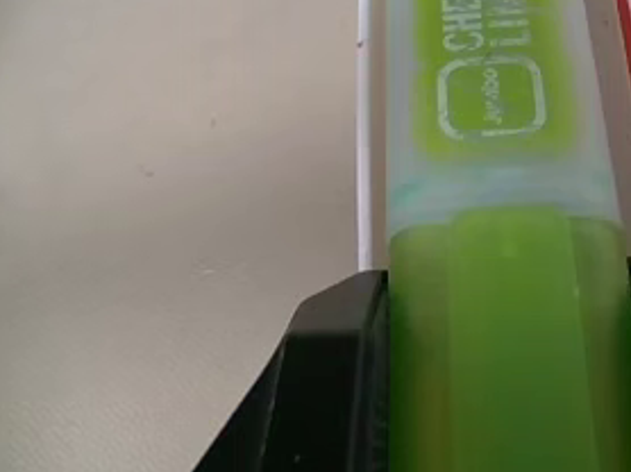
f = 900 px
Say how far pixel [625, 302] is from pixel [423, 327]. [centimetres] 2.0
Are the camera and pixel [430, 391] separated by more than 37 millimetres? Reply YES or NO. YES
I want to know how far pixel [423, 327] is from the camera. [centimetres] 8.6
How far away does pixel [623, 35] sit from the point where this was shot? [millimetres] 128
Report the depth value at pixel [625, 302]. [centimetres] 8.4
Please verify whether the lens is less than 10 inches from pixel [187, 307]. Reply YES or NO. YES
